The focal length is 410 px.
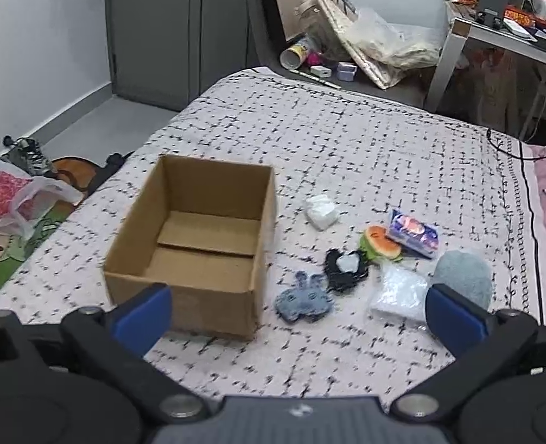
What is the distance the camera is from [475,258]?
0.422 metres

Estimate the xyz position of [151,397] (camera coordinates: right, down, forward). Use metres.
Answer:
(-0.022, 0.031, 0.065)

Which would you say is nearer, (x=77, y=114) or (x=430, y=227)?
(x=430, y=227)

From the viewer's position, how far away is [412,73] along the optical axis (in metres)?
1.067

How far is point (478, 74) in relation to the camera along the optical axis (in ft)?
3.403

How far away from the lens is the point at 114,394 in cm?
6.2

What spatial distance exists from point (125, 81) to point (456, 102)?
146.3cm

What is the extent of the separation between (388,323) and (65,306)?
15.06 inches

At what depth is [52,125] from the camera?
148.2cm

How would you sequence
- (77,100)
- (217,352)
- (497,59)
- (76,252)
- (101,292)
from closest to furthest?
(217,352) < (101,292) < (76,252) < (497,59) < (77,100)

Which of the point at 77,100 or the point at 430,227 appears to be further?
the point at 77,100

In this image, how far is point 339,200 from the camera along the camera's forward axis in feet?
1.979

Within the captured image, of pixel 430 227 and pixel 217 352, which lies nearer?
pixel 217 352

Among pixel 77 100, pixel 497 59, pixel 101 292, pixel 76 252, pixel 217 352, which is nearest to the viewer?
pixel 217 352

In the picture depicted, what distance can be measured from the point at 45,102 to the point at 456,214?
155.8 cm

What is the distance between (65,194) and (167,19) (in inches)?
32.72

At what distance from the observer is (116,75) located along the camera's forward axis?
1.751m

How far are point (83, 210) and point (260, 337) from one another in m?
0.325

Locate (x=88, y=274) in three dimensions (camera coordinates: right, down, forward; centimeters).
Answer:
(-23.4, 6.9, 47.2)

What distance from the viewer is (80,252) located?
0.496 m

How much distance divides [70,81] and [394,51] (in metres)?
1.326

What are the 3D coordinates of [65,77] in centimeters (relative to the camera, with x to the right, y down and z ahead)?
(-89.2, -59.0, 147.0)

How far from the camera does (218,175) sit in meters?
0.532
